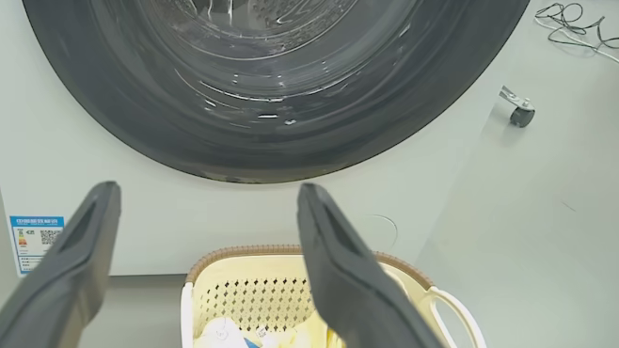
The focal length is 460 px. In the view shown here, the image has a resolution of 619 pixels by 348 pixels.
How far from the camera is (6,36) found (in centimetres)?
37.5

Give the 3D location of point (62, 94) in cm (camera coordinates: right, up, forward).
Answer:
(-24.7, 7.8, 42.6)

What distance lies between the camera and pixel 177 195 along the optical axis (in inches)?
21.66

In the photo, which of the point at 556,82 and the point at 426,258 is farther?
the point at 556,82

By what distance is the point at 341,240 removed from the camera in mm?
91

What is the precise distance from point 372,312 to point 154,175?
19.00 inches

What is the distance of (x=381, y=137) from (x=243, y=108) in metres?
0.16

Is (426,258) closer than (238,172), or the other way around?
(238,172)

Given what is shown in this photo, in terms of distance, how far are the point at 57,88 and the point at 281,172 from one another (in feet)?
0.84

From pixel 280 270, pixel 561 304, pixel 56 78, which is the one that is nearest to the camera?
pixel 56 78

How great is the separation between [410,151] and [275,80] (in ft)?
0.67

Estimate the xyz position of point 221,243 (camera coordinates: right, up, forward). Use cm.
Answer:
(-11.7, -9.4, 62.2)

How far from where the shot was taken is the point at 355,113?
0.52 metres

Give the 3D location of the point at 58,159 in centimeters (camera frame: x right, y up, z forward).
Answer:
(-27.4, 1.3, 47.0)

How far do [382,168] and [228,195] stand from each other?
199 millimetres

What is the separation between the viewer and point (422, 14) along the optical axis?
488 millimetres

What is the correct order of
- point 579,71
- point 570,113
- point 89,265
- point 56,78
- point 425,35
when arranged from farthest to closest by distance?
point 579,71 → point 570,113 → point 425,35 → point 56,78 → point 89,265

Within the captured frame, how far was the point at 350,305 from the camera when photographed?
0.09 m

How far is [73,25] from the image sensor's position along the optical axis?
1.211 feet

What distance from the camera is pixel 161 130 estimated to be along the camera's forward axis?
1.487 ft

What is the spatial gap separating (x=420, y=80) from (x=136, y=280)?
45.7 centimetres

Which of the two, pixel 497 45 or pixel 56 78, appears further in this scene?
pixel 497 45

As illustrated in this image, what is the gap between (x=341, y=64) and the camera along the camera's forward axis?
0.53 metres
